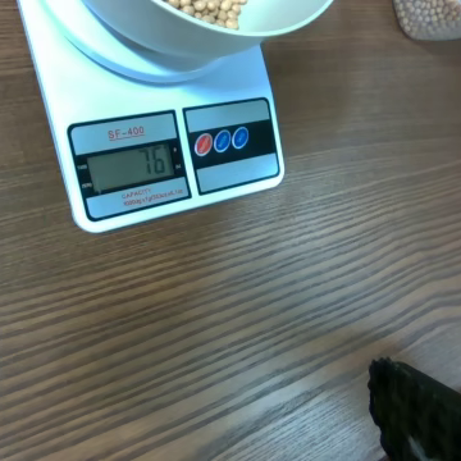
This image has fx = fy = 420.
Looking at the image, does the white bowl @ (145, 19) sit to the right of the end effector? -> no
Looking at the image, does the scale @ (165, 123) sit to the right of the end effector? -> no
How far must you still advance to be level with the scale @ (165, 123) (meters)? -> 0.185 m or so.
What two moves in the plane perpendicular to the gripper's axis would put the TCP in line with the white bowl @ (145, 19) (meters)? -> Move the gripper 0.019 m left and 0.076 m up.
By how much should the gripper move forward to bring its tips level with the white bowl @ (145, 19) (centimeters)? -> Around 13.6 cm forward.
